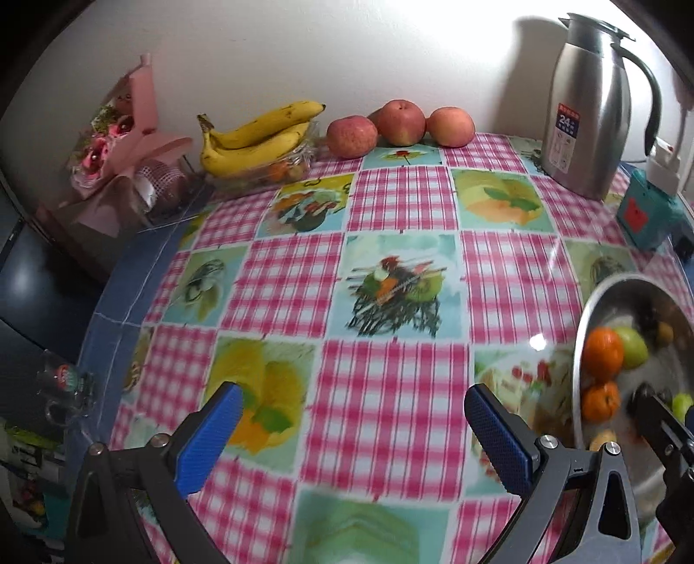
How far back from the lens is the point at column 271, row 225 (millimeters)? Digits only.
320

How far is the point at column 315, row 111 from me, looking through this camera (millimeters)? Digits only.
321

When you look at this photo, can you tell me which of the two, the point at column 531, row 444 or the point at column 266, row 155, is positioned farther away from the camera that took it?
point at column 266, row 155

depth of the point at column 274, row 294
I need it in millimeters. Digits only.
267

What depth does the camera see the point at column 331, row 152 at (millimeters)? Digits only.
362

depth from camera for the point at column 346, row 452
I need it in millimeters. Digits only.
179

